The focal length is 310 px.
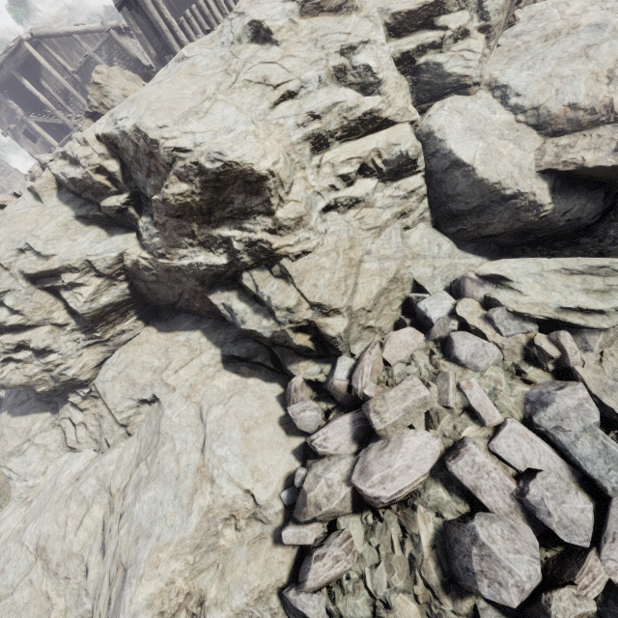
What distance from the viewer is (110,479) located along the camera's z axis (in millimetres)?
7473

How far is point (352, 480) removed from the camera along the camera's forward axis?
4.43m

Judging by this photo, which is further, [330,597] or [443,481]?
[330,597]

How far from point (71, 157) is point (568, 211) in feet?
31.8

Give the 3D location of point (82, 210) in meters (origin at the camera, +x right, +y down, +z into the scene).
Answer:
(-5.18, -2.26, 7.07)

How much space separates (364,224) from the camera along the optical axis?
624cm

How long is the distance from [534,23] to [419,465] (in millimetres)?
11005

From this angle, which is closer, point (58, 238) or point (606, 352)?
point (606, 352)

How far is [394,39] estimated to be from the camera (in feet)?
20.9

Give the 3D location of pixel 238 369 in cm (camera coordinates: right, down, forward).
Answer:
(-171, 147, 755)

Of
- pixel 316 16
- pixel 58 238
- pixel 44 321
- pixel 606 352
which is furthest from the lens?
pixel 44 321

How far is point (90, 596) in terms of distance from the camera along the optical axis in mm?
6844

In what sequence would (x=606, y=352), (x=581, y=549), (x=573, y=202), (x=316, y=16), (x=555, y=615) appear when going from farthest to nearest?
(x=316, y=16) > (x=573, y=202) > (x=606, y=352) > (x=581, y=549) > (x=555, y=615)

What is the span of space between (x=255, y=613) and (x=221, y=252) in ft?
20.0

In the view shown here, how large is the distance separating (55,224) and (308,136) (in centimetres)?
598

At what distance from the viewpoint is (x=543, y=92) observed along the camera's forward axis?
588cm

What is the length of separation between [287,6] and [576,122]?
19.2ft

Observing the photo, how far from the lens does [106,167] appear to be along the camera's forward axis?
616cm

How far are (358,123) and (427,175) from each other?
5.98 ft

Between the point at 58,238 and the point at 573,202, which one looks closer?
the point at 573,202

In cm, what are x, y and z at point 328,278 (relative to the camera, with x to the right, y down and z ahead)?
(36, -55, 562)

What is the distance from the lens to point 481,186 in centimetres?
591

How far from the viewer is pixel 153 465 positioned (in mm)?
6496
